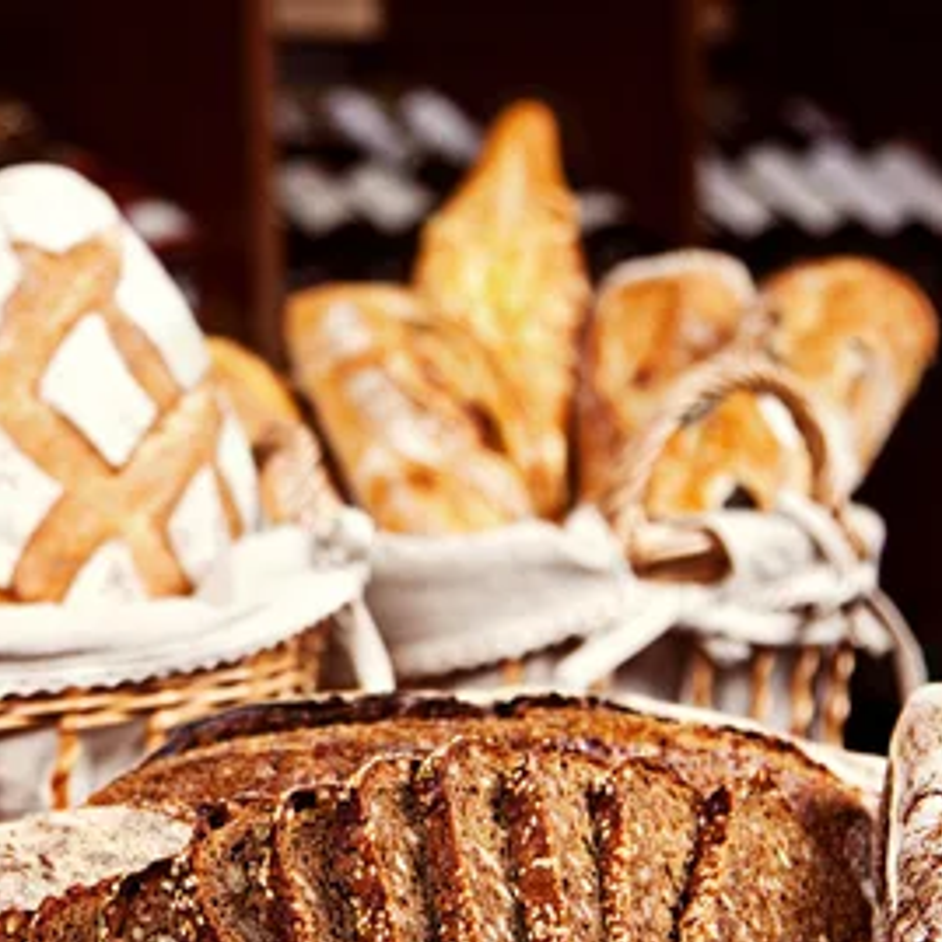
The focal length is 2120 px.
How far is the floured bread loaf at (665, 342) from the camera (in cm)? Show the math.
Edges: (749, 270), (576, 463)
True size: about 19.5 cm
Apparent size = sqrt((749 - 576)^2 + (463 - 270)^2) = 259 px
Depth = focal length * true size / apparent size = 2120 * 19.5 / 259 = 159.6 cm
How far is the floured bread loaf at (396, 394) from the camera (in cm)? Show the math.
Edges: (357, 283), (443, 536)
True size: about 18.6 cm
Apparent size = sqrt((443 - 357)^2 + (536 - 283)^2) = 267 px
Depth = focal length * true size / apparent size = 2120 * 18.6 / 267 = 147.7 cm
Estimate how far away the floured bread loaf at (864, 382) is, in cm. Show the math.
Edges: (765, 281), (879, 456)
True size: about 16.7 cm
Apparent size = sqrt((879 - 765)^2 + (456 - 281)^2) = 209 px
Depth = focal length * true size / apparent size = 2120 * 16.7 / 209 = 169.4 cm
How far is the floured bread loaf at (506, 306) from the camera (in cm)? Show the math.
Edges: (497, 116), (555, 516)
True size: about 33.9 cm
Apparent size = sqrt((555 - 497)^2 + (516 - 116)^2) = 404 px
Depth = focal length * true size / apparent size = 2120 * 33.9 / 404 = 177.9 cm
